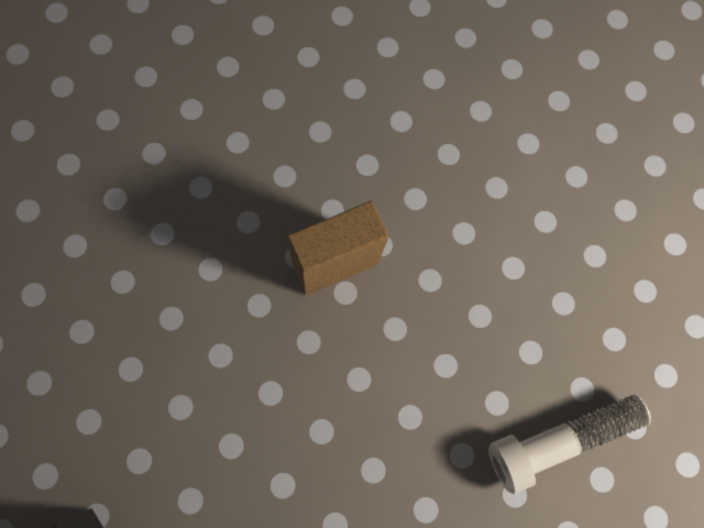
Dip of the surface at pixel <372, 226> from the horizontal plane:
0 degrees
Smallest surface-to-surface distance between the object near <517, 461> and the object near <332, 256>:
128 millimeters
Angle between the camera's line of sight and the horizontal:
78 degrees
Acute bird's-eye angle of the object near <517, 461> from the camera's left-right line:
22 degrees
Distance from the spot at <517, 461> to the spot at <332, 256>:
158 millimeters
